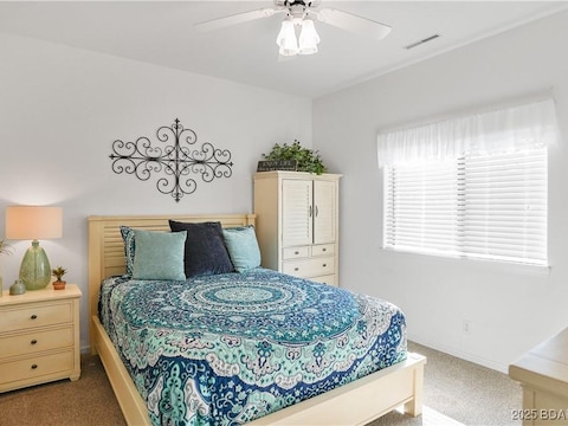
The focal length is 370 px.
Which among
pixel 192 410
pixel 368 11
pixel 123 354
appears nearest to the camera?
pixel 192 410

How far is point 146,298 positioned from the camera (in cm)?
235

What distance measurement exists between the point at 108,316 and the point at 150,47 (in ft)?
7.29

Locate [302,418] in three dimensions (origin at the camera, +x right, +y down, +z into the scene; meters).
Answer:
(0.08, 0.95, 1.73)

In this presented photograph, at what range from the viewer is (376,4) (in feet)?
8.16

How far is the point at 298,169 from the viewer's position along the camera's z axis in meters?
4.03

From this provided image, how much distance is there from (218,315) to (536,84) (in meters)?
2.75

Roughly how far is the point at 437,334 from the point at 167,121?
3224mm

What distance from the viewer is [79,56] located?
10.4 feet

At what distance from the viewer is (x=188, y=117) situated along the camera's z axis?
3.76 m

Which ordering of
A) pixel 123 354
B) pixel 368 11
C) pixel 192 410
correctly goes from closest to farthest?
pixel 192 410 < pixel 123 354 < pixel 368 11

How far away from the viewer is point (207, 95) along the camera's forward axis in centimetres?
387

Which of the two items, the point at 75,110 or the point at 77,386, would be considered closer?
the point at 77,386

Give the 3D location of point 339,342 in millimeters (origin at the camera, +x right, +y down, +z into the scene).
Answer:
(282, 669, 1933)

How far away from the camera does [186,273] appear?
301 centimetres

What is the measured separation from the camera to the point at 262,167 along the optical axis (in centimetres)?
414

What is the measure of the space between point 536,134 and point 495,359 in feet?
5.71

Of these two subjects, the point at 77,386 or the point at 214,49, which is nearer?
the point at 77,386

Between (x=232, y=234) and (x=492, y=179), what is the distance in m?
2.24

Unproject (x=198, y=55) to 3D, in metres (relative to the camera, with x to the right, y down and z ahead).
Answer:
(-0.77, -1.42, 3.32)

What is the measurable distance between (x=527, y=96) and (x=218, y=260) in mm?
2701

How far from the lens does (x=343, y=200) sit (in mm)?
4305
